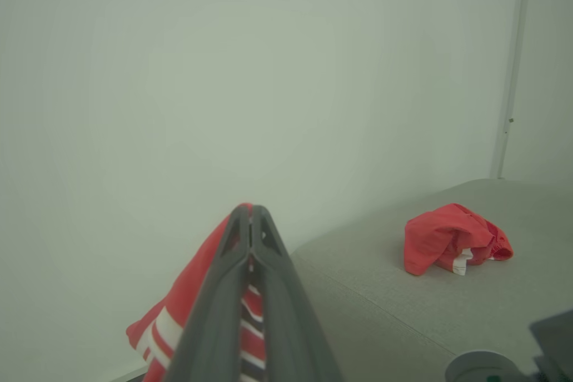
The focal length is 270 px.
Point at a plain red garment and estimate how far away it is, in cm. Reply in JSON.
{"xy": [446, 239], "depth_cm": 48.0}
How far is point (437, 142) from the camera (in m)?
1.18
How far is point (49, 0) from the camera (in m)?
0.43
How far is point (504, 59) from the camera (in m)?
1.33
